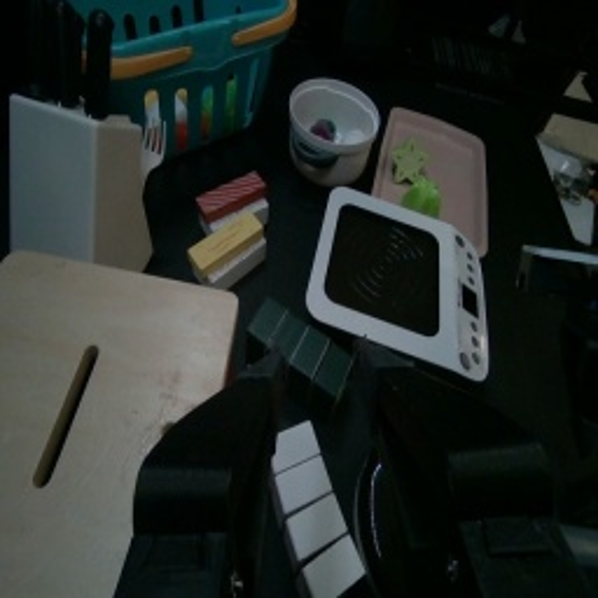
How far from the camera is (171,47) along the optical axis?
1.203 feet

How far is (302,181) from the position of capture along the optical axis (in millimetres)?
492

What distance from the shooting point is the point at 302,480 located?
0.267 metres

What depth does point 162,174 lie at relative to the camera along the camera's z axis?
1.511 ft

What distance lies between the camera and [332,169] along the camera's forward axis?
46.8cm

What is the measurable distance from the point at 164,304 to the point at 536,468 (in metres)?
0.215

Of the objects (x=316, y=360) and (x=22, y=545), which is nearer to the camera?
(x=22, y=545)

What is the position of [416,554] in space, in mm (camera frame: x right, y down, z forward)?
(31, 51, 98)

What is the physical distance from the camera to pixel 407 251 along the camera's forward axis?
0.408 m

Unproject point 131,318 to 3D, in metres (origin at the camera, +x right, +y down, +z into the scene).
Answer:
(-0.106, 0.008, 0.229)

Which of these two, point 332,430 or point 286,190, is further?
point 286,190

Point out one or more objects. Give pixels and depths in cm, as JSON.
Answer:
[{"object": "white scale", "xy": [409, 283], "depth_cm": 38.7}, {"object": "wooden box", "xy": [96, 353], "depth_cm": 22.1}, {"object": "white knife block", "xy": [71, 176], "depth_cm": 29.2}, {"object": "pink plate", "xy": [444, 153], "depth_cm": 57.3}, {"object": "seaweed", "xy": [300, 353], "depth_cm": 32.6}, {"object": "white bowl", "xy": [332, 124], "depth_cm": 52.1}]

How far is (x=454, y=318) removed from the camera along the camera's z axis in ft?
1.212

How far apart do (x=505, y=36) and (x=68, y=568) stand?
98.3 cm

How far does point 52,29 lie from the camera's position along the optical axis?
0.908ft

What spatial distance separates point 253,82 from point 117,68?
0.601ft

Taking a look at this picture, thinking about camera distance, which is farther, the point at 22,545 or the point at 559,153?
the point at 559,153

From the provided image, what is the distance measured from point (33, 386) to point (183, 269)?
0.205 m
